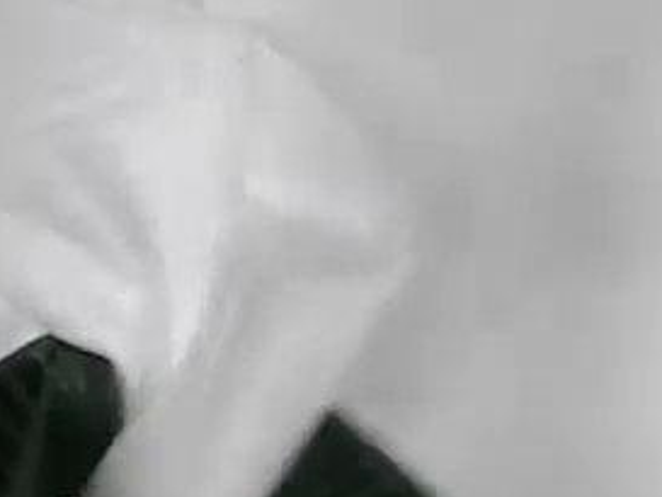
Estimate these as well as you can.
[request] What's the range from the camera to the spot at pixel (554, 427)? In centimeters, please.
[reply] around 15.7 cm
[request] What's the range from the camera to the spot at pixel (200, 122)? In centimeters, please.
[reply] around 12.6 cm
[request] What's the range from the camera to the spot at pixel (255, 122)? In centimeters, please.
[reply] around 12.9 cm
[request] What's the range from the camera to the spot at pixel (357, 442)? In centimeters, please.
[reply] around 11.3 cm
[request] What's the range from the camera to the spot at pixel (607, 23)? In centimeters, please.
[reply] around 13.4 cm
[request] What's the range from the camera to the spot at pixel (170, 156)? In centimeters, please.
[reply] around 12.6 cm
